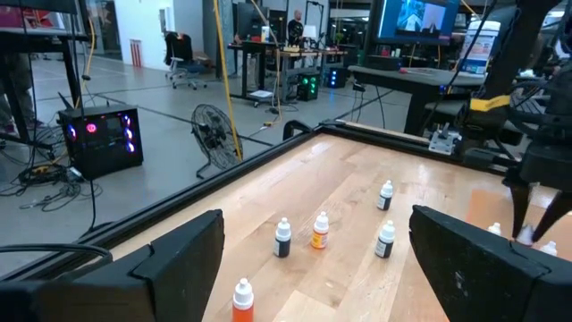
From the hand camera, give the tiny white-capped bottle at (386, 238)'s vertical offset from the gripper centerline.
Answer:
Nudge it 15.1 cm down.
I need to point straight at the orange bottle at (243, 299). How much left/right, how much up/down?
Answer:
5.0 cm to the left and 14.2 cm down should do it.
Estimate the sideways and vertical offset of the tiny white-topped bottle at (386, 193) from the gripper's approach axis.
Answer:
Aligning the claw with the tiny white-topped bottle at (386, 193) in the tool frame takes 14.4 cm to the right and 14.5 cm down.
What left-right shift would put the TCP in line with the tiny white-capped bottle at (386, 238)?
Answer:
For the tiny white-capped bottle at (386, 238): 11.0 cm to the right.
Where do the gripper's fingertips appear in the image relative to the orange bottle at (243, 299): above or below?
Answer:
In the image, the gripper's fingertips are above the orange bottle at (243, 299).
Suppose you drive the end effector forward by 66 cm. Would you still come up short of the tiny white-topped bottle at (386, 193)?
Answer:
No.
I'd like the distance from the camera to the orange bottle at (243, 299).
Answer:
Depth: 25.3 cm.
